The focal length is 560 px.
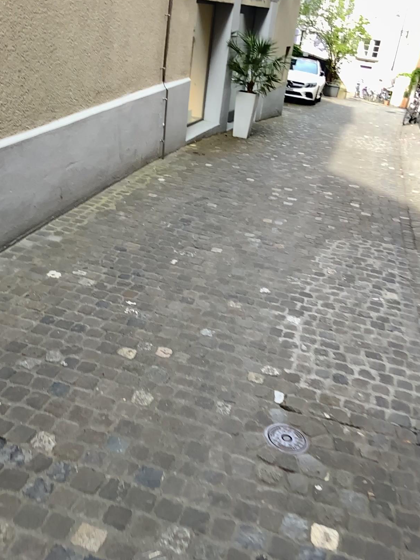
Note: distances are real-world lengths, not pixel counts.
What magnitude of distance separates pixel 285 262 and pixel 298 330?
102cm

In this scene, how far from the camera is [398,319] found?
3.52 m

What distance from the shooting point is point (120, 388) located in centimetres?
247

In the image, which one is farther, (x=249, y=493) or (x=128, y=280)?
(x=128, y=280)

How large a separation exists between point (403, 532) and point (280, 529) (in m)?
0.45

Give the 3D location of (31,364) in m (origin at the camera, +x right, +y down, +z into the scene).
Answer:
(-0.81, 0.38, 2.51)

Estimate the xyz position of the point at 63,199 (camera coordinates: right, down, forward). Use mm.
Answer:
(-1134, -622, 4257)

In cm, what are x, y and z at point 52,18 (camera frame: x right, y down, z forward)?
(-104, -172, 362)

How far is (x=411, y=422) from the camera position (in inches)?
101

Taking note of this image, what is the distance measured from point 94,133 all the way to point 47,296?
1.98m

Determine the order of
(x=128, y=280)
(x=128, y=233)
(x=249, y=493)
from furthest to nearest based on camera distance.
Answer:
1. (x=128, y=233)
2. (x=128, y=280)
3. (x=249, y=493)

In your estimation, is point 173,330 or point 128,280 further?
point 128,280

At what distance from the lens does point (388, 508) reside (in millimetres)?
2060

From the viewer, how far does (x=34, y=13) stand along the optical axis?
11.1 feet

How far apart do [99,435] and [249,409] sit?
68 cm

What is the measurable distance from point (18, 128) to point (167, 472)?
2.40 metres

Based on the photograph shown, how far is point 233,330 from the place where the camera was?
10.2 ft

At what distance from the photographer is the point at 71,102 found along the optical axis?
410 centimetres

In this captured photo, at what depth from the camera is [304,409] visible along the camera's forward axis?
8.34ft

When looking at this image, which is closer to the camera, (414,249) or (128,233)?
(128,233)

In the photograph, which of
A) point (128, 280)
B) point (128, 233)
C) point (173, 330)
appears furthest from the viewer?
point (128, 233)

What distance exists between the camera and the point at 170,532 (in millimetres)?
1814

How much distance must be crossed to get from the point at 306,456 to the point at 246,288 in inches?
59.8
